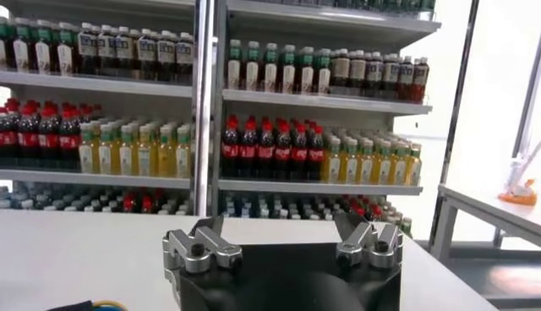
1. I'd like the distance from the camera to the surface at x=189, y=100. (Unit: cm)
Close to 138.0 cm.
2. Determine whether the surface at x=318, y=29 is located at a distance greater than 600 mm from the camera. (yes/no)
yes
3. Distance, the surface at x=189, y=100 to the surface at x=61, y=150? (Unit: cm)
Around 57.4 cm.
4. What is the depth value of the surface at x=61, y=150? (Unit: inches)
The camera is 42.1 in from the surface at x=61, y=150.
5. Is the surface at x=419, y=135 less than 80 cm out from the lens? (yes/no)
no
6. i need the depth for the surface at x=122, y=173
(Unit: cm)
109.7 cm from the camera.
